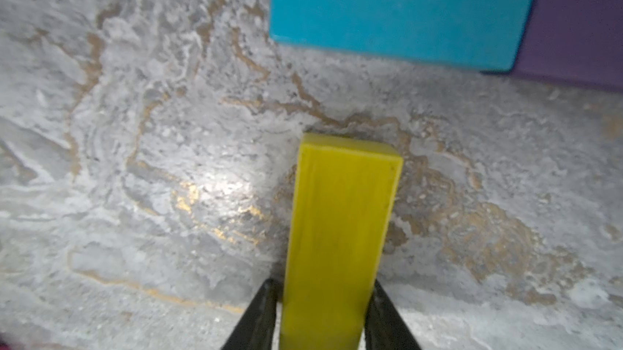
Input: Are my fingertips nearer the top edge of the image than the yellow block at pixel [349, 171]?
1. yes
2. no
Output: 2
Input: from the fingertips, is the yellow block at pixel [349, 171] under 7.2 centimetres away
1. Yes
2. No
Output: 1
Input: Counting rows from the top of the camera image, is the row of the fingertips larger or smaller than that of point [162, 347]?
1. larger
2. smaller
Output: 2
